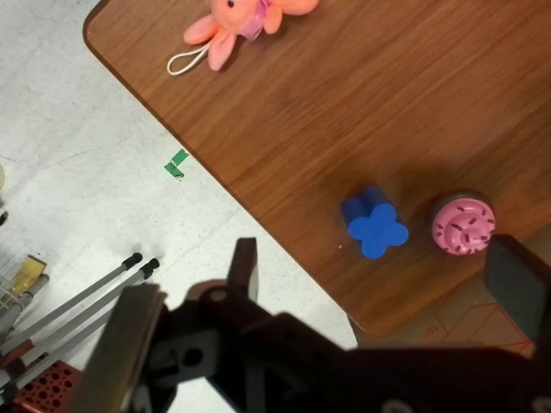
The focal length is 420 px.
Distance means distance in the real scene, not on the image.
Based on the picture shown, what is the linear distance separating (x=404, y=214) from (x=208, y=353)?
247 mm

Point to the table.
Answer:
(361,114)

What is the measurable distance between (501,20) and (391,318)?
247 mm

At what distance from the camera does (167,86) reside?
29.6cm

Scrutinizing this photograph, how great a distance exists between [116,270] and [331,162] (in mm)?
919

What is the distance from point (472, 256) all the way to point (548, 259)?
0.06 meters

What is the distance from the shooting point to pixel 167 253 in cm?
116.0

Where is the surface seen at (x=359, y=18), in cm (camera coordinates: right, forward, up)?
(5.6, 27.5, 12.4)

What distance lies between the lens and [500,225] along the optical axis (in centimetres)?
32.8

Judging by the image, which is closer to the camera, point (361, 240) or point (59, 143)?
point (361, 240)

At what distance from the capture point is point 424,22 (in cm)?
27.6

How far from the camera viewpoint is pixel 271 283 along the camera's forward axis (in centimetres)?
119.1

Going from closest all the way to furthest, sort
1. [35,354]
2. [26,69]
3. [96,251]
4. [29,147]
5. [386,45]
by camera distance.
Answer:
[386,45]
[35,354]
[26,69]
[29,147]
[96,251]

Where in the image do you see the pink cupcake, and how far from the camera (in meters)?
(464, 225), 0.281 meters

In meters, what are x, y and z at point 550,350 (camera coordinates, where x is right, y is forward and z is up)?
(0.056, 0.083, -0.029)

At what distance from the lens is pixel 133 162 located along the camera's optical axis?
1067 millimetres

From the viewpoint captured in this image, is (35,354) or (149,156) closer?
(35,354)

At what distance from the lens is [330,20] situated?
27.7 centimetres

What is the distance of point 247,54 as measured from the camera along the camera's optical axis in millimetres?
286
